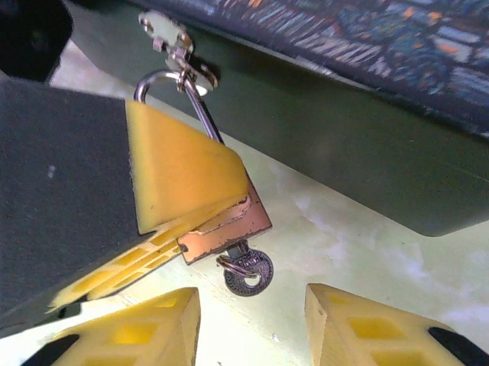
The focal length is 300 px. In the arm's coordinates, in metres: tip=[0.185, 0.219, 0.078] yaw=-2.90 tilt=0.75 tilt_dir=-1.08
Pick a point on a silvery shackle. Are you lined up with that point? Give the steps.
Silvery shackle: at (200, 114)
Going straight down, the gripper lands at: (252, 299)
Offset right in the picture: about -0.015 m
Offset up in the picture: about 0.063 m
Picture right, in the arm's axes = (cos(yaw), sin(yaw)) = (cos(-2.90), sin(-2.90)) = (-0.971, -0.239)
Picture up, in the arm's axes = (-sin(yaw), cos(yaw)) = (0.239, -0.971)
Move = offset right * picture right + offset up * picture up = -0.015 * (-0.971, -0.239) + 0.063 * (0.239, -0.971) = (0.030, -0.058) m
Goal = tip + move = (0.185, 0.219) + (0.030, -0.058) = (0.215, 0.161) m
Length of the move = sqrt(0.030^2 + (-0.058)^2) = 0.065 m
Lined up (within 0.02 m)? 0.065 >= 0.02, so no
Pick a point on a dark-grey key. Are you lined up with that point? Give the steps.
Dark-grey key: at (248, 276)
Going straight down, the gripper lands at: (252, 299)
Offset right in the picture: about 0.000 m
Offset up in the picture: about 0.007 m
Picture right, in the arm's axes = (cos(yaw), sin(yaw)) = (cos(-2.90), sin(-2.90)) = (-0.971, -0.239)
Picture up, in the arm's axes = (-sin(yaw), cos(yaw)) = (0.239, -0.971)
Move = offset right * picture right + offset up * picture up = 0.000 * (-0.971, -0.239) + 0.007 * (0.239, -0.971) = (0.002, -0.007) m
Goal = tip + move = (0.185, 0.219) + (0.002, -0.007) = (0.187, 0.212) m
Length of the move = sqrt(0.002^2 + (-0.007)^2) = 0.007 m
Lined up (within 0.02 m)? 0.007 < 0.02, so yes
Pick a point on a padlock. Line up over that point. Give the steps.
Padlock: at (229, 223)
Going straight down, the gripper lands at: (252, 299)
Offset right in the picture: about -0.005 m
Offset up in the picture: about 0.023 m
Picture right, in the arm's axes = (cos(yaw), sin(yaw)) = (cos(-2.90), sin(-2.90)) = (-0.971, -0.239)
Picture up, in the arm's axes = (-sin(yaw), cos(yaw)) = (0.239, -0.971)
Move = offset right * picture right + offset up * picture up = -0.005 * (-0.971, -0.239) + 0.023 * (0.239, -0.971) = (0.010, -0.021) m
Goal = tip + move = (0.185, 0.219) + (0.010, -0.021) = (0.195, 0.198) m
Length of the move = sqrt(0.010^2 + (-0.021)^2) = 0.023 m
Already lined up (within 0.02 m)? 0.023 >= 0.02, so no
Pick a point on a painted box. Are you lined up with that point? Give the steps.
Painted box: at (359, 46)
Going straight down, the gripper lands at: (252, 299)
Offset right in the picture: about 0.037 m
Offset up in the picture: about 0.063 m
Picture right, in the arm's axes = (cos(yaw), sin(yaw)) = (cos(-2.90), sin(-2.90)) = (-0.971, -0.239)
Picture up, in the arm's axes = (-sin(yaw), cos(yaw)) = (0.239, -0.971)
Move = offset right * picture right + offset up * picture up = 0.037 * (-0.971, -0.239) + 0.063 * (0.239, -0.971) = (-0.021, -0.070) m
Goal = tip + move = (0.185, 0.219) + (-0.021, -0.070) = (0.164, 0.149) m
Length of the move = sqrt((-0.021)^2 + (-0.070)^2) = 0.073 m
Lined up (within 0.02 m)? 0.073 >= 0.02, so no
